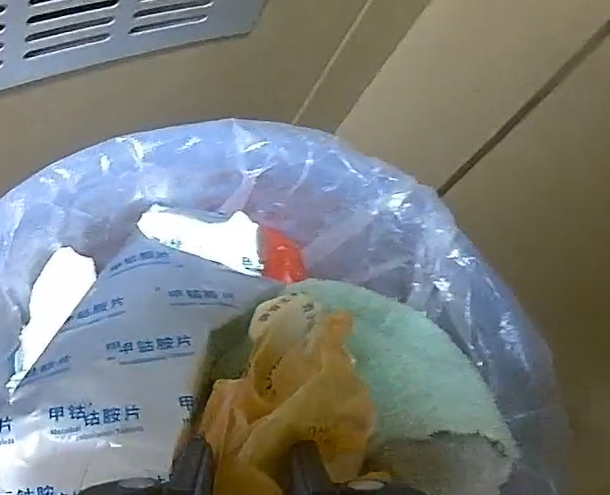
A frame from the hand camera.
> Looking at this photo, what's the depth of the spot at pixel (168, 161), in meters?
The camera is 0.239 meters from the spot at pixel (168, 161).
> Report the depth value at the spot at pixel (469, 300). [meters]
About 0.266 meters.
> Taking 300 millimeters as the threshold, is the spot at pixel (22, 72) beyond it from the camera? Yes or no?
no
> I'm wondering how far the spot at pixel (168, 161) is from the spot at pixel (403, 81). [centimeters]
Approximately 14.9 centimeters.
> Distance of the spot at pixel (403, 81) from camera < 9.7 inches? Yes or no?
no
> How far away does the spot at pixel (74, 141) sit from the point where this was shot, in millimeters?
Its depth is about 249 millimeters.
